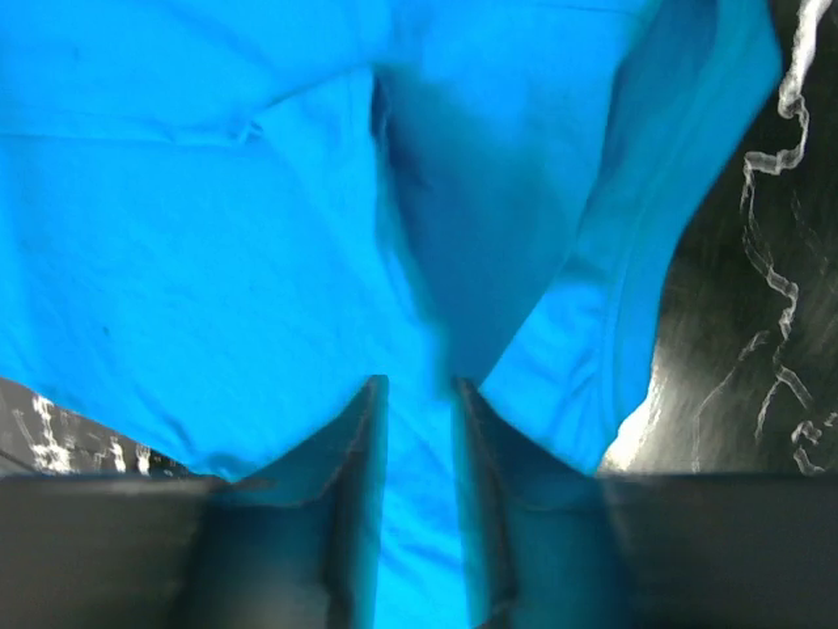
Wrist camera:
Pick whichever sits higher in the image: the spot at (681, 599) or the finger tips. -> The finger tips.
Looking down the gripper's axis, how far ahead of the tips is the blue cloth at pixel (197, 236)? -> ~16.9 centimeters.
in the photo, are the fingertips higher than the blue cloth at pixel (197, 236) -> No.
